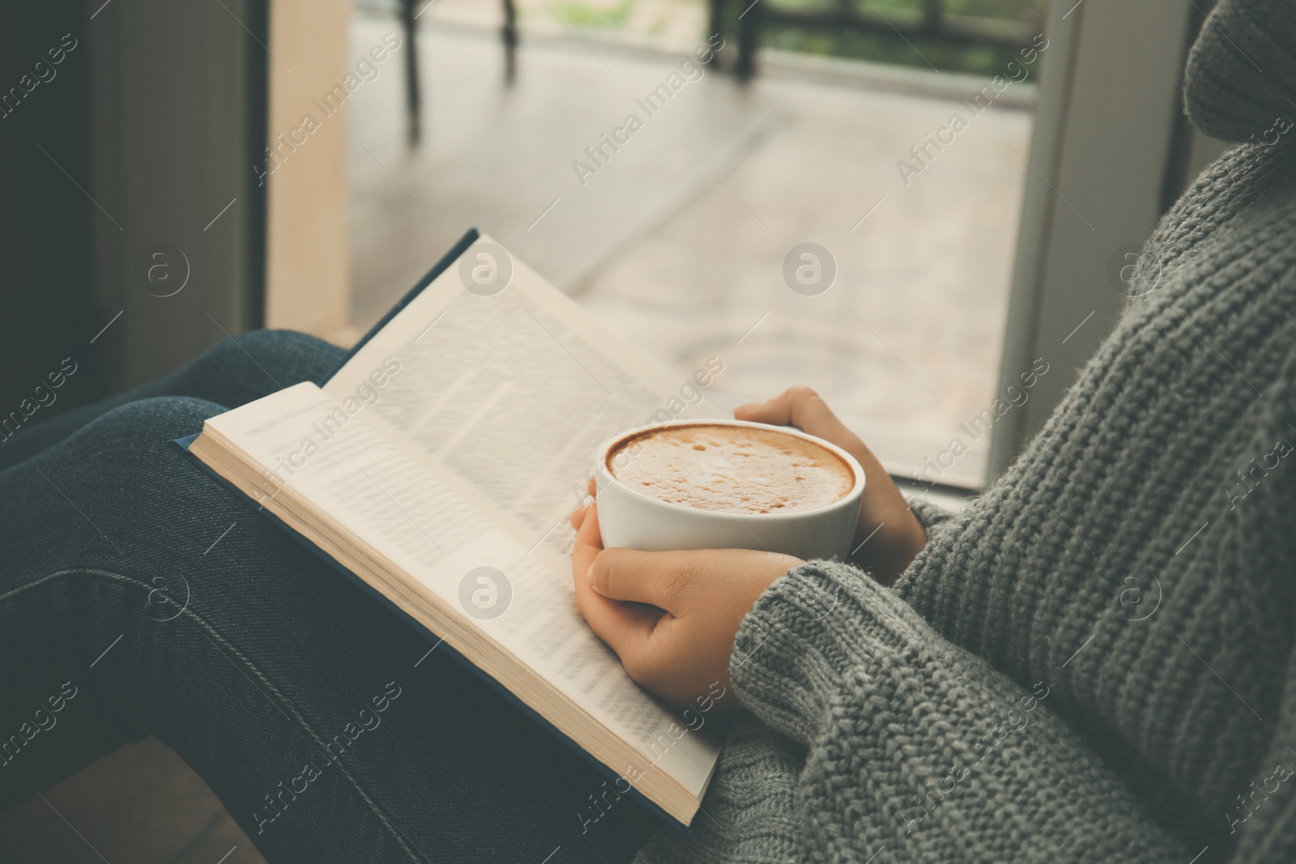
What's the depth to the white ceramic cup at (718, 526), in centimeters?
About 59.0 cm.
What is the depth value of the open book at (479, 496), in centimeters?
About 65.4 cm.
How far is the book page at (457, 559) from where the picture was taken, in centimeters?
About 59.8 cm.
Is the sweater cuff at (816, 643) less than 100 cm out from the lens?
Yes.
What distance is there between the cup rim at (725, 513) and the book page at (457, 559), in centimeters?
About 10.5 cm.
Using depth, how far is the sweater cuff at (816, 643) from the white ceramic cup at (718, 526), in centimeters?
About 6.2 cm.
